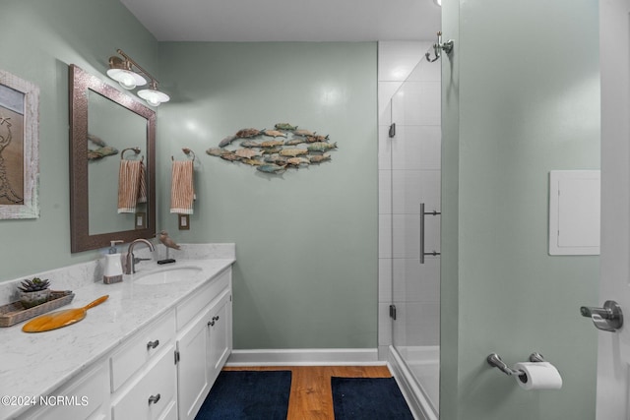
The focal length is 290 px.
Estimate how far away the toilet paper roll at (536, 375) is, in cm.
101.6
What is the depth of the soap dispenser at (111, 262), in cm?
155.2
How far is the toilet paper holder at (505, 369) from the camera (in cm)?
110.2
